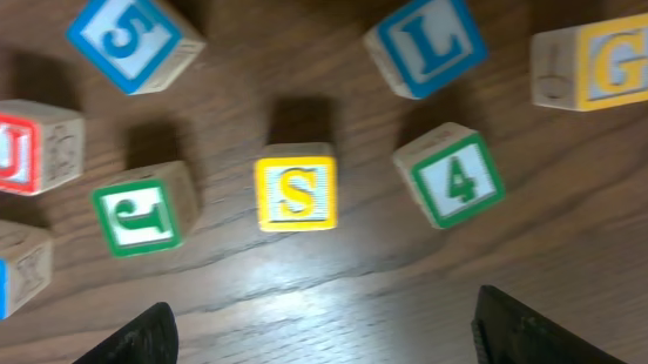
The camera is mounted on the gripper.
Query: Moving the blue-framed cube located at x=426, y=45 away from the photo's centre by pulling: which side is the puller on, right or left?
Result: Right.
Query: Between the claim that the yellow cube located at x=296, y=166 is further left than the blue-framed cube located at x=426, y=45 and the claim that the blue-framed cube located at x=426, y=45 is further left than the yellow cube located at x=296, y=166, which is correct, the first claim or the second claim?
Result: The first claim.
Query: Treating the image as a 2D array with row 0 at the bottom, is the yellow cube located at x=296, y=166 in a higher-numbered row than the blue-framed cube located at x=426, y=45?
Result: No.
